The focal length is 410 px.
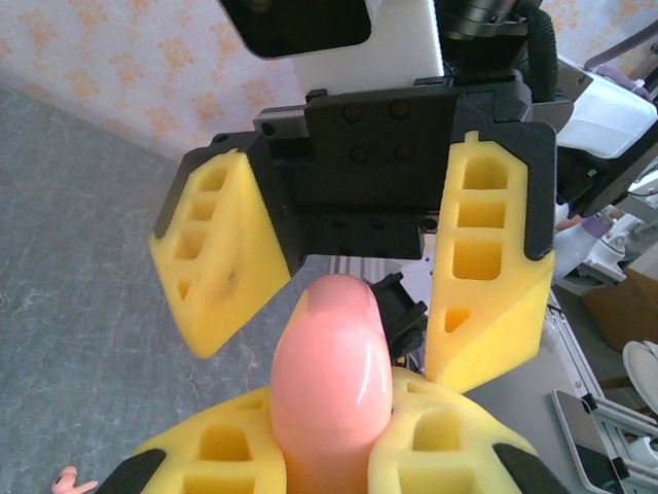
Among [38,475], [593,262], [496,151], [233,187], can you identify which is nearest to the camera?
[496,151]

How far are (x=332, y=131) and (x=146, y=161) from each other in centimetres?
62.5

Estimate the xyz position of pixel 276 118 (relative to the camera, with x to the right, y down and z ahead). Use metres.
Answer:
(-0.018, -0.049, 0.155)

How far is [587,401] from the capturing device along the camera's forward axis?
0.739 m

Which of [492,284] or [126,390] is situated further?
[126,390]

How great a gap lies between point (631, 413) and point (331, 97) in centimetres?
90.2

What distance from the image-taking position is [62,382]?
390 millimetres

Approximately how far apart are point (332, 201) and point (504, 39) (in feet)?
0.417

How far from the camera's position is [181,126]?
729mm

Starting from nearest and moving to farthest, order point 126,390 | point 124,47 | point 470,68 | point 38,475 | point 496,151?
point 496,151 < point 470,68 < point 38,475 < point 126,390 < point 124,47

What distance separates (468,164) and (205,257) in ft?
0.251

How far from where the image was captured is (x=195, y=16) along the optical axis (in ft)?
2.025

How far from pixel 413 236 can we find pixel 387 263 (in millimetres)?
626

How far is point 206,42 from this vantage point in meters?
0.639

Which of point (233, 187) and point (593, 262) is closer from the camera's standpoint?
point (233, 187)

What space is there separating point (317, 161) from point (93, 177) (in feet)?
1.855

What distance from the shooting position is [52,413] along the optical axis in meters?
0.369

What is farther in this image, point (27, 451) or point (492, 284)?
point (27, 451)

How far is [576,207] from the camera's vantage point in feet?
1.377

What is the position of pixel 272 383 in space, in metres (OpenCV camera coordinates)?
(-0.009, 0.023, 0.069)

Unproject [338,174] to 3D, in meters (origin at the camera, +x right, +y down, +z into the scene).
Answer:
(0.006, -0.028, 0.153)

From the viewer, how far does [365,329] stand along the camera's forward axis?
0.069 meters

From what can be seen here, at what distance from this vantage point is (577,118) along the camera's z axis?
0.297 metres
